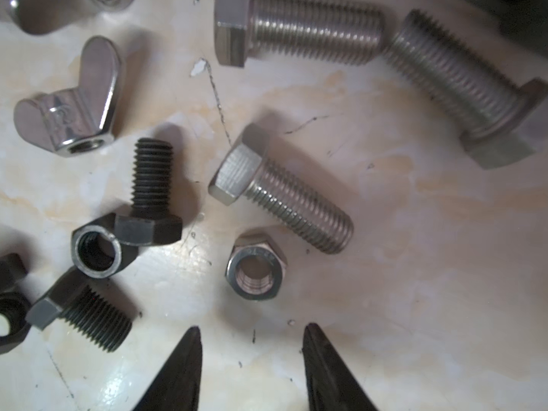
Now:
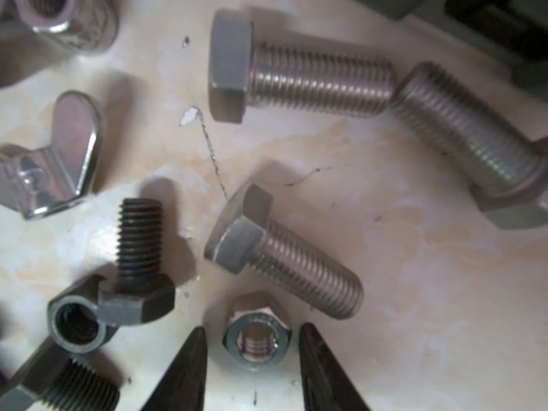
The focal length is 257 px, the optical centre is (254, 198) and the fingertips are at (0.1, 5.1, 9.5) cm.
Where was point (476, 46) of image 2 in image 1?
out of view
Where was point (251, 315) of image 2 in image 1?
[250, 248]
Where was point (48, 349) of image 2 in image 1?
[70, 273]
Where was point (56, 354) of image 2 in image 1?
[77, 277]
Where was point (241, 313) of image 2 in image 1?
[240, 248]
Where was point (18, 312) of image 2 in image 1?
[46, 246]
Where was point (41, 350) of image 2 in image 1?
[64, 274]
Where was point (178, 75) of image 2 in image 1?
[189, 30]
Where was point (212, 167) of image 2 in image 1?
[218, 115]
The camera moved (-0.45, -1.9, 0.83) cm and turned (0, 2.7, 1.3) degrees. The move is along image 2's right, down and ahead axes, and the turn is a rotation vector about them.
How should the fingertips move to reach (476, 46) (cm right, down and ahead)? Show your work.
Match in image 1: out of view, so can't triangulate
Depth ≈ 7.7 cm
Right of the camera ≈ 6.7 cm
Down from the camera ≈ -4.3 cm
From the fingertips = (right, down, depth) - fingertips = (6.7, -4.3, 7.7) - (0.1, 5.1, 9.5) = (6.6, -9.4, -1.8) cm
Would the fingertips close on that exact spot? no
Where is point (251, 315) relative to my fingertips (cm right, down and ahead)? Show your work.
Match in image 1: (250, 248)
Lens distortion: small
With the camera's turn undone = (250, 248) rotated by (0, -2.7, -1.3) degrees = (239, 248)
Disparity in y = 248 - 315 = -67 px
Pixels from centre = 248 - 198 = 50 px
Depth = (focal length × move down - pixels from centre × move ahead) / disparity = (257 × (-1.9) - 50 × 0.83) / (-67) = (-488.3 - 41.5) / (-67) = -529.8 / (-67) = 7.9 cm
Right of the camera ≈ -0.1 cm
Down from the camera ≈ 3.4 cm
From the fingertips = (right, down, depth) - fingertips = (-0.1, 3.4, 7.9) - (0.1, 5.1, 9.5) = (-0.2, -1.7, -1.6) cm
Would the fingertips close on that exact spot? no
